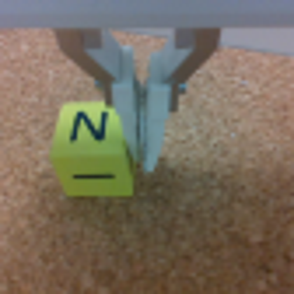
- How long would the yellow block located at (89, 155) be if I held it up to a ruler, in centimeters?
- 4.5 centimeters.
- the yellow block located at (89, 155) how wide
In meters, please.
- 0.030 meters.
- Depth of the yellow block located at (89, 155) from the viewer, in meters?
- 0.155 meters.
